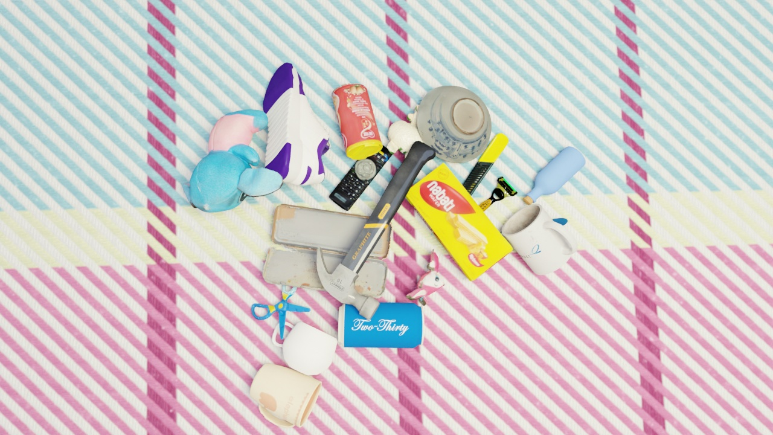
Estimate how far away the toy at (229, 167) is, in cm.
94.1
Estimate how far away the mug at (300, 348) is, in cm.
96.5
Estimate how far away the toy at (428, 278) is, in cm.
98.9
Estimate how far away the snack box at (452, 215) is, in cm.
99.4
